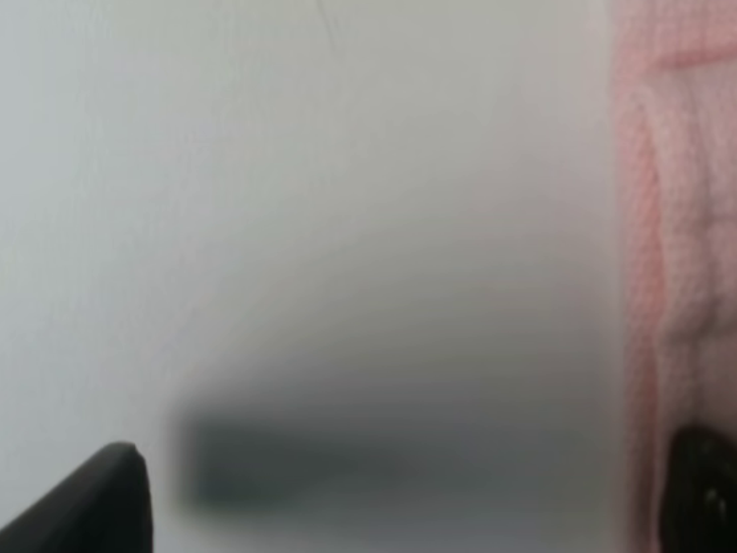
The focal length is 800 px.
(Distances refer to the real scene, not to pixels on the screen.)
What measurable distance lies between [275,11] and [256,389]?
0.184ft

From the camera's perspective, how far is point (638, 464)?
4.88 inches

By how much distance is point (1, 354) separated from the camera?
127mm

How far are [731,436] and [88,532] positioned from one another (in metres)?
0.090

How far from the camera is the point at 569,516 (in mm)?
129

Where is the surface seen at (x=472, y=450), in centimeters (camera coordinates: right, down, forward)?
(1.6, 2.7, 12.6)

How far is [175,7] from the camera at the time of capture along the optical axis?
0.107 metres

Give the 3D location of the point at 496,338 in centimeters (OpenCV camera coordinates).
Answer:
(1.9, 0.9, 11.9)

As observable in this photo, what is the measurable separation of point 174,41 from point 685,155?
0.228 feet

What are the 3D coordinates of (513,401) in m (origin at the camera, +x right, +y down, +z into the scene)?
(0.022, 0.019, 0.123)

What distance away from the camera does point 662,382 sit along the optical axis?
118 millimetres

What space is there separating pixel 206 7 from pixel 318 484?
0.075 m

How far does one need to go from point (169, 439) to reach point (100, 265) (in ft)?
0.100

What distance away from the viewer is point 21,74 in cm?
11.1

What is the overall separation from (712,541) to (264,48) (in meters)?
0.088

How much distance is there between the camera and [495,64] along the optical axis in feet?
0.348

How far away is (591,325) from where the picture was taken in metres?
0.117

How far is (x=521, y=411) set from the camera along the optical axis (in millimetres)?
123
